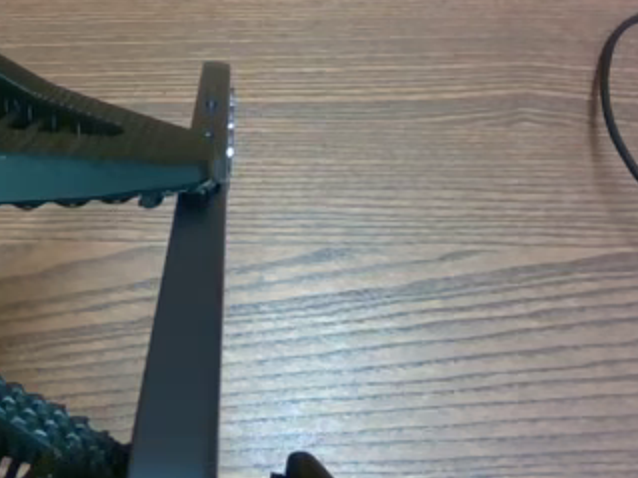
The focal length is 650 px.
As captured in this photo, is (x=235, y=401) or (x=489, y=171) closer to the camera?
(x=235, y=401)

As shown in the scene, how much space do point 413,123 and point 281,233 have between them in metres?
0.11

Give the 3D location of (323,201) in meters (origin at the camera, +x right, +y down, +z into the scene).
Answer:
(0.001, -0.022, 0.377)

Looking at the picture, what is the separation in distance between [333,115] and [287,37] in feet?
0.20

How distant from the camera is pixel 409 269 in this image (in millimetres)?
370

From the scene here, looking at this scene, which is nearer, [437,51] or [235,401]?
[235,401]

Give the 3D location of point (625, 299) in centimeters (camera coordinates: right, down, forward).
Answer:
(16.0, 3.2, 38.2)

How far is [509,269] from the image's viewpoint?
0.38 m

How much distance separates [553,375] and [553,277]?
5.4 centimetres

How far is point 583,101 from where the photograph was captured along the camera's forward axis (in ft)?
1.40

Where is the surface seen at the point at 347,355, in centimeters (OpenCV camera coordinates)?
(1.3, 6.1, 34.7)

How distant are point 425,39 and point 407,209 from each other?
0.391ft

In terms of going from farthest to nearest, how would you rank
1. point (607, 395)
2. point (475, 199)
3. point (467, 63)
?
point (467, 63) → point (475, 199) → point (607, 395)

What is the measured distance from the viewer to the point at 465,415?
0.34 m

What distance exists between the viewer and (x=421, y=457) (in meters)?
0.33

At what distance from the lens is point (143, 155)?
92mm

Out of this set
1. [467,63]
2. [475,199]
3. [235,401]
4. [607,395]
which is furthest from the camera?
[467,63]

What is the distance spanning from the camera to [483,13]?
44.2 cm

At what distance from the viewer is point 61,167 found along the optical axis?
3.37 inches

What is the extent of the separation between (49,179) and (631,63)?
433 millimetres

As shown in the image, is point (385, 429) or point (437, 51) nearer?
point (385, 429)

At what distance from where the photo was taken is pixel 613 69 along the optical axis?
438 millimetres

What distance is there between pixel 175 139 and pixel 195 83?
1.011 ft
